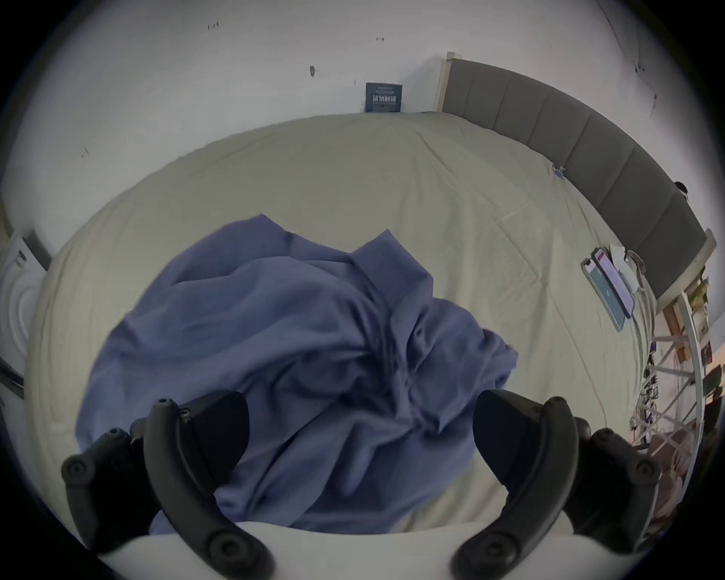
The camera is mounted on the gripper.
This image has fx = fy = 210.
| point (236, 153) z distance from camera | 0.381 m. |
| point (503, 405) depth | 0.063 m. |
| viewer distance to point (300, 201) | 0.259 m. |
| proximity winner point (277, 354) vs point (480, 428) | Point (480, 428). |
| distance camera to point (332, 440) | 0.096 m. |
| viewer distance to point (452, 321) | 0.134 m. |
